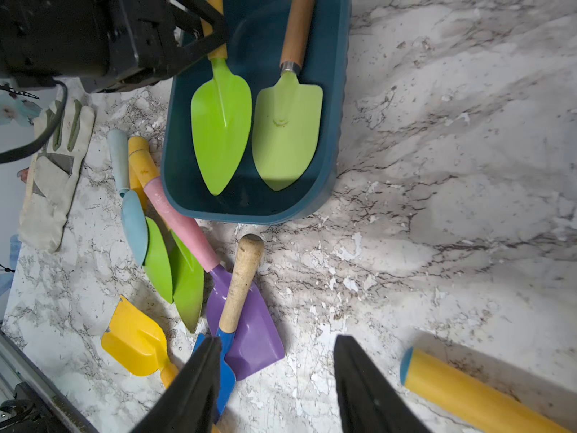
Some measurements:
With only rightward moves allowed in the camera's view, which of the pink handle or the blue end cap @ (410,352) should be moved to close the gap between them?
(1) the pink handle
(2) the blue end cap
(1) the pink handle
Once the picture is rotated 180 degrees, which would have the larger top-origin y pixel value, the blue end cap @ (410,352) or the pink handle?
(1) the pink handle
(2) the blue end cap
(1) the pink handle
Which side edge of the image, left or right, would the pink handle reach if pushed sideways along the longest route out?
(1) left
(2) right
(2) right
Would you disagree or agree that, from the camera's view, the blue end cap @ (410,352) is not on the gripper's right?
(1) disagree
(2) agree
(1) disagree
